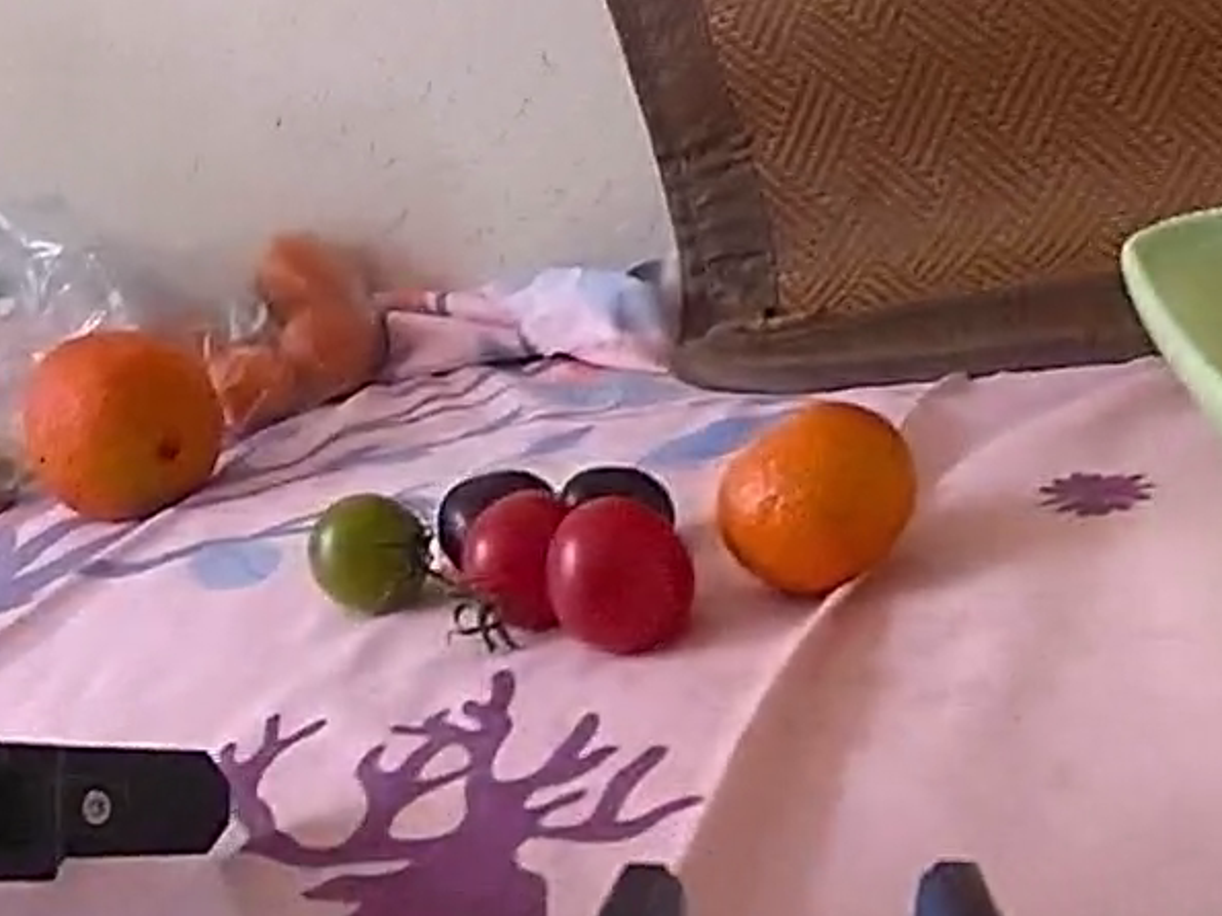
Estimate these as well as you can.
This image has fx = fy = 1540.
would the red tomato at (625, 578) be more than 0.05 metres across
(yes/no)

no

